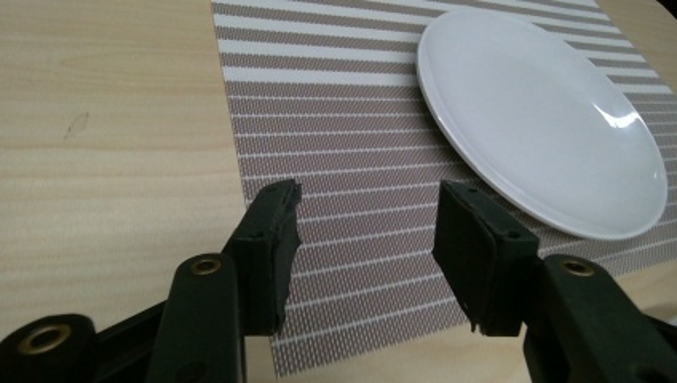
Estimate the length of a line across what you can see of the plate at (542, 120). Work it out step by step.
Actual size ≈ 20.4 cm
Edge pixels: (426, 25), (656, 222)
Size in the image = √((656 − 426)² + (222 − 25)²) = 303 px
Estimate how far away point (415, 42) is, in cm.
26.8
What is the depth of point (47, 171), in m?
0.144
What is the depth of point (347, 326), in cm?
15.3
